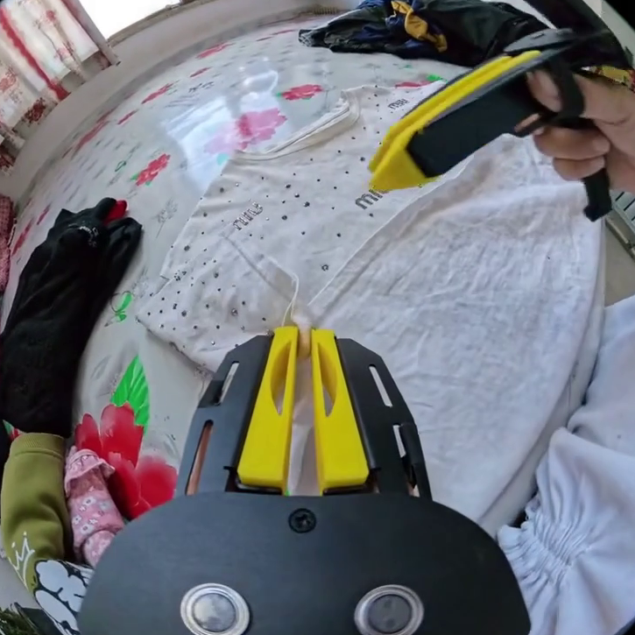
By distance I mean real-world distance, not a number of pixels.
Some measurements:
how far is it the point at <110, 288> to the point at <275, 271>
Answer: 27.6 cm
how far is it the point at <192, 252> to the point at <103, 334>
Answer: 18.9 cm
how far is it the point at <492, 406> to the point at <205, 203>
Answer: 44.9 cm
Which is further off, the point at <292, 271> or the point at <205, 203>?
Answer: the point at <205, 203>
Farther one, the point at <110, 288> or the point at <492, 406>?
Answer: the point at <110, 288>
